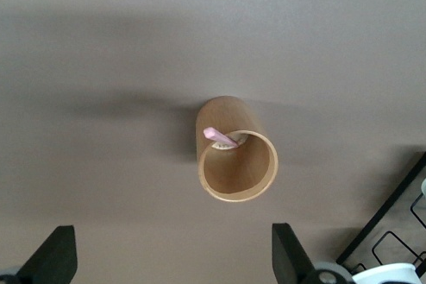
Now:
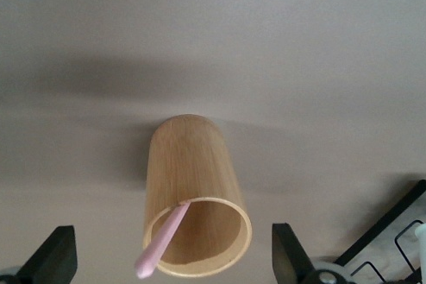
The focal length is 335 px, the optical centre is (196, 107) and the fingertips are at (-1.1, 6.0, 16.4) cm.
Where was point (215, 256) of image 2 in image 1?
[251, 188]
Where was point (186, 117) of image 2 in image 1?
[223, 97]
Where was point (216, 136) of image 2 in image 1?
[248, 109]
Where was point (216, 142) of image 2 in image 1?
[248, 110]
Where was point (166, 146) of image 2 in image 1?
[210, 112]
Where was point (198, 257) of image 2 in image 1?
[238, 189]
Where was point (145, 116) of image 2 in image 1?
[190, 100]
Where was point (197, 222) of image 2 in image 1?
[236, 164]
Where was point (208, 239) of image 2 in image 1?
[245, 176]
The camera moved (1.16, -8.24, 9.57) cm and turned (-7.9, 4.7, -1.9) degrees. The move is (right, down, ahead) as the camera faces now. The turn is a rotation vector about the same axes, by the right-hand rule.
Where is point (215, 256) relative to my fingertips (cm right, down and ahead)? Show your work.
In image 1: (251, 188)
Lens distortion: small
Without the rotation = (251, 188) rotated by (7.9, -4.7, 1.9) degrees = (220, 141)
Parallax in y = 141 - 256 = -115 px
Pixels from centre = 141 - 107 = 34 px
Depth = (focal length · move down - pixels from centre · move ahead) / parallax = (335 · (-8.24) - 34 · 9.57) / (-115) = (-2760.4 - 325.38) / (-115) = -3085.78 / (-115) = 26.8 cm
Right of the camera = (x - centre x) · depth / focal length = (215 - 196) · 26.8 / 335 = 1.5 cm
Down from the camera = (y - centre y) · depth / focal length = (256 - 107) · 26.8 / 335 = 11.9 cm
Offset = (right, down, depth) - fingertips = (1.5, 11.9, 26.8) - (-1.1, 6.0, 16.4) = (2.6, 5.9, 10.4) cm
Is that point where the fingertips would close? no
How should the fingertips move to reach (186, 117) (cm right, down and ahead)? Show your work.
In image 1: (223, 97)
Lens distortion: small
Without the rotation = (223, 97) rotated by (7.9, -4.7, 1.9) degrees = (197, 51)
Parallax in y = 51 - 117 = -66 px
Pixels from centre = 51 - 107 = -56 px
Depth = (focal length · move down - pixels from centre · move ahead) / parallax = (335 · (-8.24) - (-56) · 9.57) / (-66) = (-2760.4 - (-535.92)) / (-66) = -2224.48 / (-66) = 33.7 cm
Right of the camera = (x - centre x) · depth / focal length = (186 - 196) · 33.7 / 335 = -1.0 cm
Down from the camera = (y - centre y) · depth / focal length = (117 - 107) · 33.7 / 335 = 1.0 cm
Offset = (right, down, depth) - fingertips = (-1.0, 1.0, 33.7) - (-1.1, 6.0, 16.4) = (0.1, -5.0, 17.3) cm
Is that point where the fingertips would close? no
